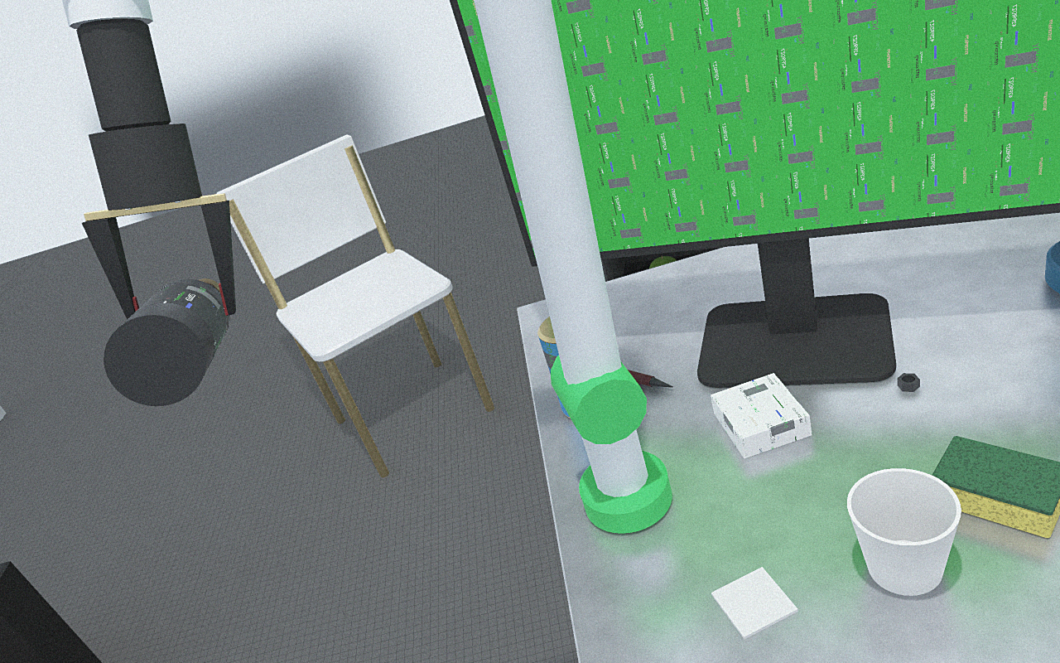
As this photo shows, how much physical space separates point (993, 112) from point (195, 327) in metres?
0.73

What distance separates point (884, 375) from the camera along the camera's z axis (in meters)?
0.87

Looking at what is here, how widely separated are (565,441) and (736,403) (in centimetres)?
20.3

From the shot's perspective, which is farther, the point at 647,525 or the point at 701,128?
the point at 701,128

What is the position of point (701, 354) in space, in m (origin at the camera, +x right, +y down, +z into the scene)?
(0.212, 0.028, 0.988)

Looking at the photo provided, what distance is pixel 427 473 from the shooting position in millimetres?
2315

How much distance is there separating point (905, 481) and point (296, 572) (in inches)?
70.99

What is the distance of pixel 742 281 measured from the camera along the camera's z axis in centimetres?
111.8

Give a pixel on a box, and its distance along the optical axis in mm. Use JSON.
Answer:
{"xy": [760, 415], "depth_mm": 839}

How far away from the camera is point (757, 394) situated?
34.17 inches

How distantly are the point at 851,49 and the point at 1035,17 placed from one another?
0.15 metres

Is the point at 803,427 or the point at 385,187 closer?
the point at 803,427

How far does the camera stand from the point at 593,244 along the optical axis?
2.160ft

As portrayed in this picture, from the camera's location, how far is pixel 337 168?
2376 mm

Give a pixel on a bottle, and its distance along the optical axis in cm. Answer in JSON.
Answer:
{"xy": [167, 343], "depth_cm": 50.5}

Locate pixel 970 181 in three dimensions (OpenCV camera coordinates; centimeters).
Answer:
(44.3, -15.1, 80.2)

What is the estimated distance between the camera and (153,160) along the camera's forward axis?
0.56 m

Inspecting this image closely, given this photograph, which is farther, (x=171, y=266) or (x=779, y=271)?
(x=171, y=266)

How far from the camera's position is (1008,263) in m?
0.99
